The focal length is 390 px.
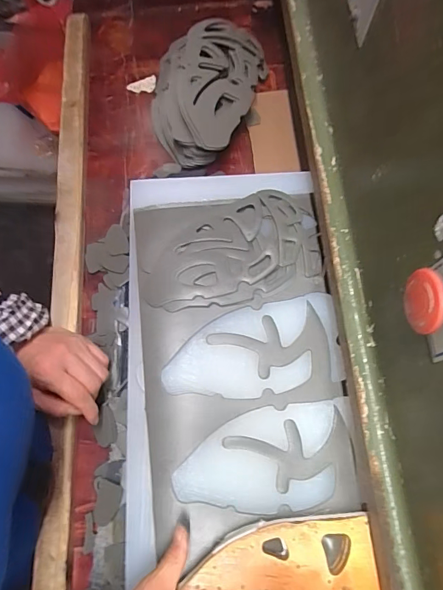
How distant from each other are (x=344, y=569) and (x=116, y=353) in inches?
12.15

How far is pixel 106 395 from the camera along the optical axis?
0.434 metres

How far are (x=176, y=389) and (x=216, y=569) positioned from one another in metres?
0.163

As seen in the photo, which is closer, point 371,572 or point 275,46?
point 371,572

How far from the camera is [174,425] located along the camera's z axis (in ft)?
1.280

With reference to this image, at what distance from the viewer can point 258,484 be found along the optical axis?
0.374 m

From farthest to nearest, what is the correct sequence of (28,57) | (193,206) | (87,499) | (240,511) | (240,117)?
(28,57)
(240,117)
(193,206)
(87,499)
(240,511)

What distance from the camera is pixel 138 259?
449 millimetres

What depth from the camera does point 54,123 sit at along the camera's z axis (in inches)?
39.19

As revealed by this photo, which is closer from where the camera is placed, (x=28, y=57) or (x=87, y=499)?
(x=87, y=499)

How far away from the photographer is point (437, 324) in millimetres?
231

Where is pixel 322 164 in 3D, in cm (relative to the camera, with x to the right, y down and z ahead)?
(10.9, -13.8, 44.1)

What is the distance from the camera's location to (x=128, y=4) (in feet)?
2.089

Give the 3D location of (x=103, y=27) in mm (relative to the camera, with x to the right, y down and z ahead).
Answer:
(-187, -416, 645)

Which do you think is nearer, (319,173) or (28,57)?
(319,173)

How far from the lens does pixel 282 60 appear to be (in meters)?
0.615

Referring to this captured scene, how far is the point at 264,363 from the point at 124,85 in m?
0.464

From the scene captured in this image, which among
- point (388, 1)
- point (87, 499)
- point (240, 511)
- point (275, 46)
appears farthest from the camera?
point (275, 46)

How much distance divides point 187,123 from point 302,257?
0.234m

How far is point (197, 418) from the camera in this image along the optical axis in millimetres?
393

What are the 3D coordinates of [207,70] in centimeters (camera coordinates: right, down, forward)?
(-2.0, -29.4, 54.5)

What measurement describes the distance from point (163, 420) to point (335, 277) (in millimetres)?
224

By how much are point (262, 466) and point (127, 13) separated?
68.6 centimetres
